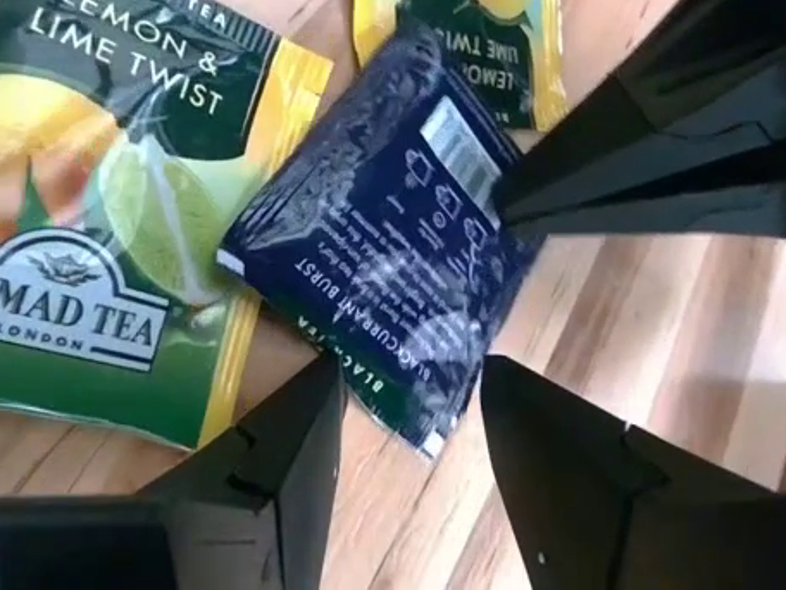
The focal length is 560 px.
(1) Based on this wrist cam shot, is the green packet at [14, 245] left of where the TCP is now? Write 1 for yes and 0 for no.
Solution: 1
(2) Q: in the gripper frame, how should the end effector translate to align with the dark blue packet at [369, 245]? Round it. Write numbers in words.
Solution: Left by one centimetre; up by three centimetres.
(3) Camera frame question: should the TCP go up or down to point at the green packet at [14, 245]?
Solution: Up.
